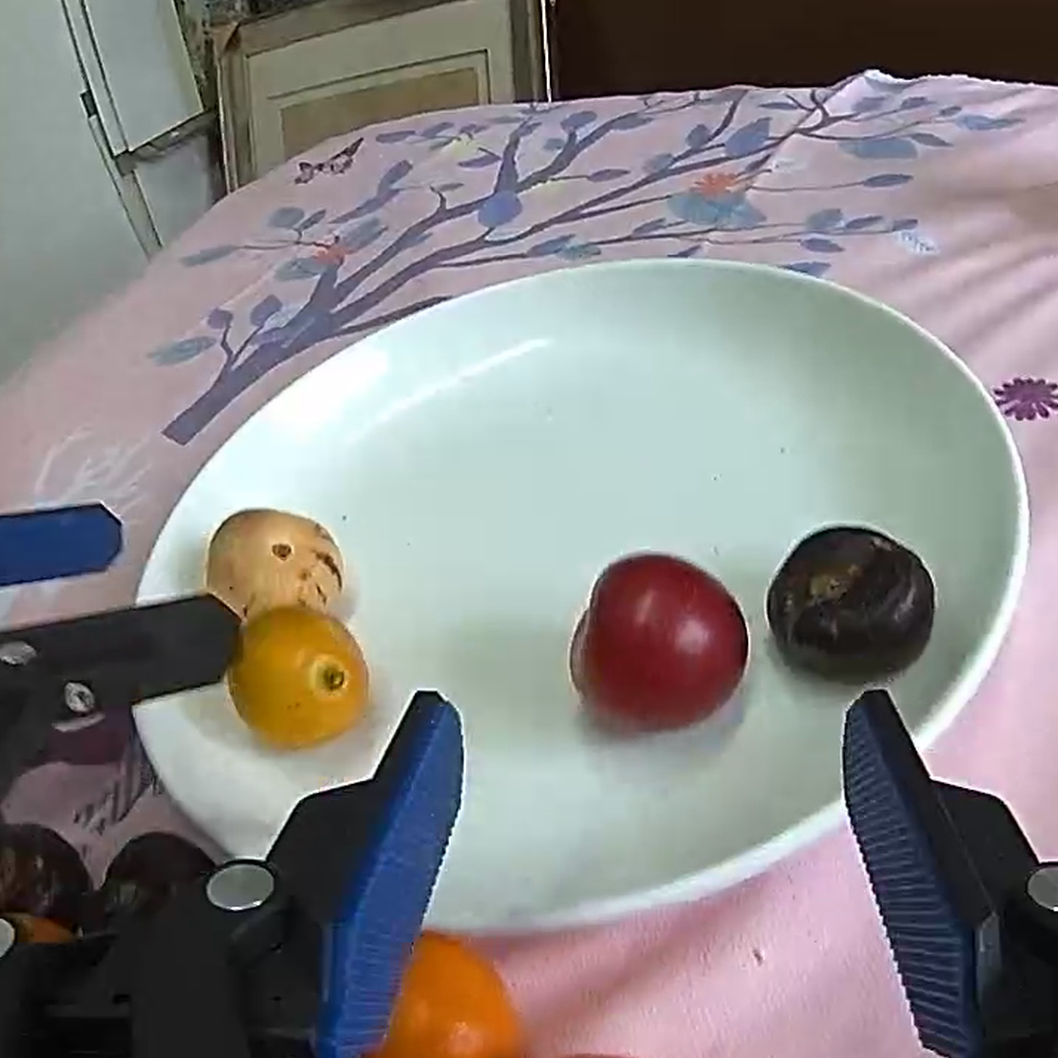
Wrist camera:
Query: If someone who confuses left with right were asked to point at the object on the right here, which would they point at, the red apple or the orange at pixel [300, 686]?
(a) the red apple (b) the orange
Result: b
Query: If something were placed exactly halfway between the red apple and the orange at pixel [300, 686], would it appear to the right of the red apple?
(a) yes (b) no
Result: b
